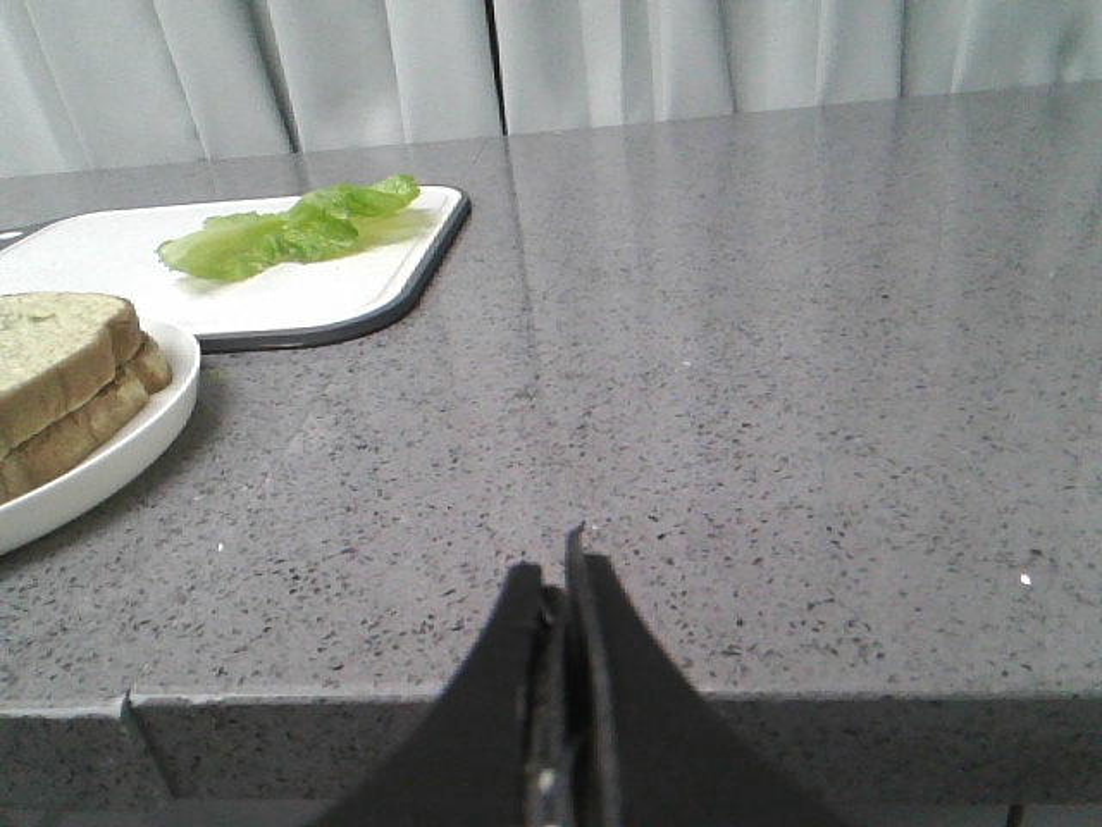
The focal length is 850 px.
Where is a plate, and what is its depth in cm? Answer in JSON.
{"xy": [43, 509], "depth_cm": 26.2}
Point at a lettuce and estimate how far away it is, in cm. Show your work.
Location: (328, 224)
Edge pixels: (165, 264), (411, 203)
Apparent size = sqrt((411 - 165)^2 + (264 - 203)^2) = 253 px
Actual size ≈ 14.1 cm
Depth = focal length * actual size / apparent size = 850 * 14.1 / 253 = 47.4 cm
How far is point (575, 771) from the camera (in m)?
0.101
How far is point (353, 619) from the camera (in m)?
0.227
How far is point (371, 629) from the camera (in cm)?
22.3
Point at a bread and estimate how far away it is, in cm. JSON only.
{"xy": [90, 331], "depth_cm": 32.3}
